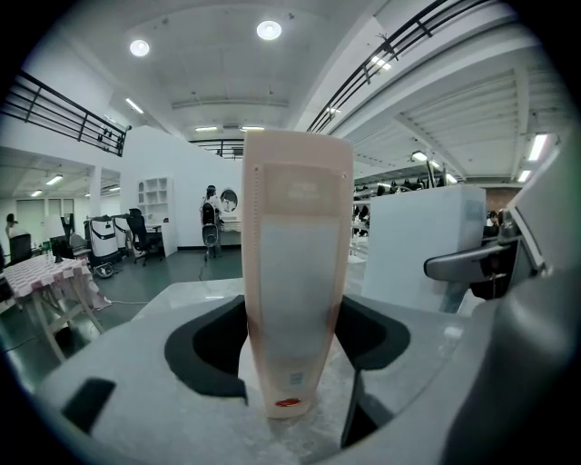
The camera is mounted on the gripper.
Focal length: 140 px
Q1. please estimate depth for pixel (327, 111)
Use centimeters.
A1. Approx. 281.7 cm.

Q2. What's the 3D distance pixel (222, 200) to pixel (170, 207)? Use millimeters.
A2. Approx. 1346 mm.

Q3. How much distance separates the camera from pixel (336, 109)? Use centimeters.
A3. Approx. 253.7 cm.

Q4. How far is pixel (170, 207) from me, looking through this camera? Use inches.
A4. Approx. 106.1 in.

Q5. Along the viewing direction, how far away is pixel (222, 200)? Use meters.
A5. Approx. 3.206 m.

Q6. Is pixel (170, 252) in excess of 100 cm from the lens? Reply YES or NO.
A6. YES.

